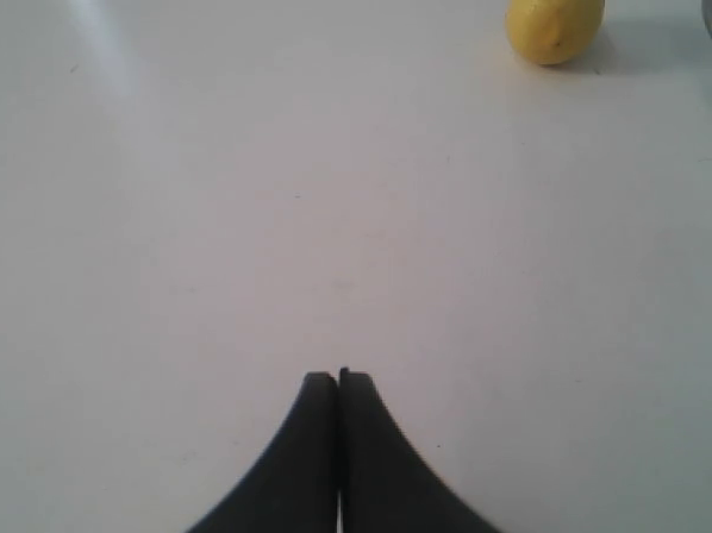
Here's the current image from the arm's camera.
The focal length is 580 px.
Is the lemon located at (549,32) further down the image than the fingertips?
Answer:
No.
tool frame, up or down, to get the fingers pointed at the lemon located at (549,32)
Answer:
You'd move up.
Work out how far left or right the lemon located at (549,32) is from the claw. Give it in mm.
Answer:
About 126 mm right.
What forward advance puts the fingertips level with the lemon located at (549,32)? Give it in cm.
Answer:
The lemon located at (549,32) is 26.6 cm ahead.
